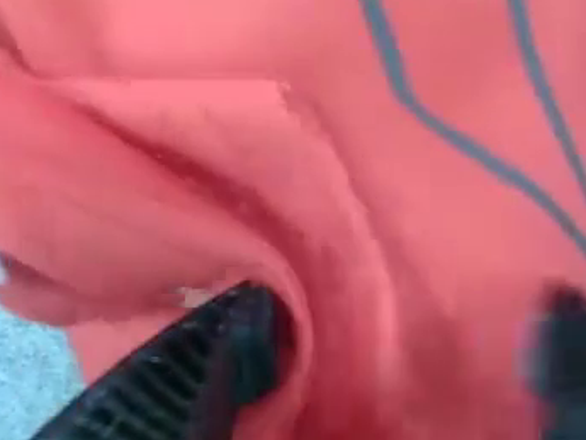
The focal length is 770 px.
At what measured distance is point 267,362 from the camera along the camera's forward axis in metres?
0.127

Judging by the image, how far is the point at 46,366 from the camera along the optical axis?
0.573 ft

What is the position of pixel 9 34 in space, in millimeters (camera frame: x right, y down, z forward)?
(-48, -31, 131)

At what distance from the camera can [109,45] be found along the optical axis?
129 mm

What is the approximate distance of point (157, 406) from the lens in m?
0.101

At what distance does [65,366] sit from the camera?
0.174m

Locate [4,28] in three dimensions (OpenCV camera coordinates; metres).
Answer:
(-0.049, -0.032, 0.131)

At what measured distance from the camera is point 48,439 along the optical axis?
0.308 feet

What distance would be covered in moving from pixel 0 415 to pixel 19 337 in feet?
0.087

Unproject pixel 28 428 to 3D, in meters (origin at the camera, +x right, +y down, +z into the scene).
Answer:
(-0.063, 0.050, 0.186)

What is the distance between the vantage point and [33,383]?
0.178 metres

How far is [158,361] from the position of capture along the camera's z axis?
10.8 centimetres

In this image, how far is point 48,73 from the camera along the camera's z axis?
0.435 ft
